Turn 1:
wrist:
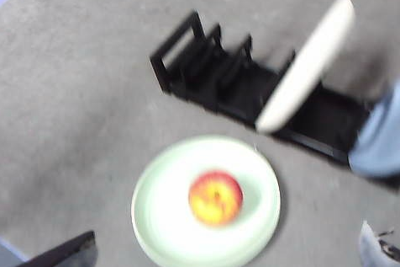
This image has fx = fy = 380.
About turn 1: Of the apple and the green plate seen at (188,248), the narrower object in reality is the apple.
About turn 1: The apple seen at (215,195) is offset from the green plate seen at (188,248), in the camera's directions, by 3.8 centimetres right, 7.2 centimetres up and 3.4 centimetres back.
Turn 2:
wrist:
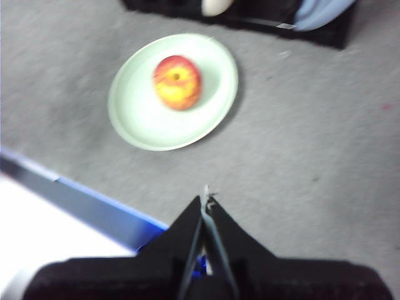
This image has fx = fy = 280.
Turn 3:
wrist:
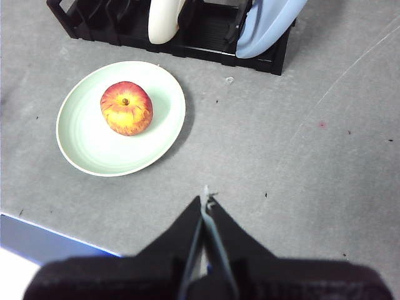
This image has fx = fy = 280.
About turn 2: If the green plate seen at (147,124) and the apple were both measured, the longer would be the green plate.
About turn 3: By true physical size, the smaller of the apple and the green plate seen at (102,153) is the apple.
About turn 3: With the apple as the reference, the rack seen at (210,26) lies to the right in the picture.
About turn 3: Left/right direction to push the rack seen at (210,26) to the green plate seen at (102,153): left.
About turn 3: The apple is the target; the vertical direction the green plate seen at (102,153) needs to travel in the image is up.
